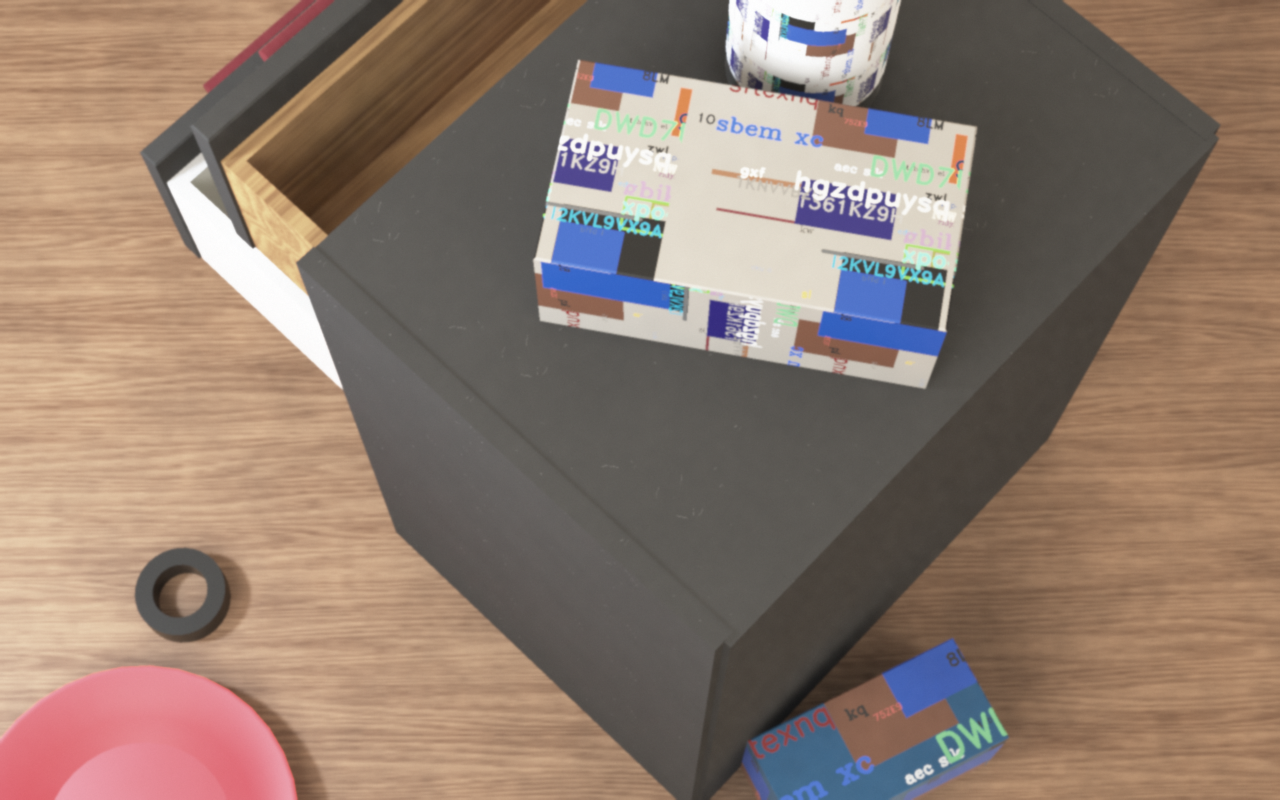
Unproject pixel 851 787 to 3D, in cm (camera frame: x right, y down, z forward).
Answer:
(11.4, 20.8, 112.7)

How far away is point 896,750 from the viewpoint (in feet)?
3.72

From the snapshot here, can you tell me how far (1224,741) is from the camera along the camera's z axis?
121.9 cm

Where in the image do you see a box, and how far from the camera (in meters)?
(754, 223), 0.823 meters

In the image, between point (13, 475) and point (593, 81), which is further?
point (13, 475)

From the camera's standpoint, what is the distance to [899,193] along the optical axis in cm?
82.7

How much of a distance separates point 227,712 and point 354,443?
0.596 feet

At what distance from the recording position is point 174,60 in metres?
1.37

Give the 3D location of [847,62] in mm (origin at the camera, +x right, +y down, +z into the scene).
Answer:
(84, -137, 852)

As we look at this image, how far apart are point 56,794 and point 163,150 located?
15.36 inches

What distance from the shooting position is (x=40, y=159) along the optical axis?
1346 mm

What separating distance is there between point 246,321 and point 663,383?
20.07 inches

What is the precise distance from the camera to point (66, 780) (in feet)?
3.95

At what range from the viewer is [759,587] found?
839 millimetres

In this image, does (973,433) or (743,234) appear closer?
(743,234)

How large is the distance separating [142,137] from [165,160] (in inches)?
11.92

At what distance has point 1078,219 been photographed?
0.90m

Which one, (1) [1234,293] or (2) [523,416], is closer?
(2) [523,416]
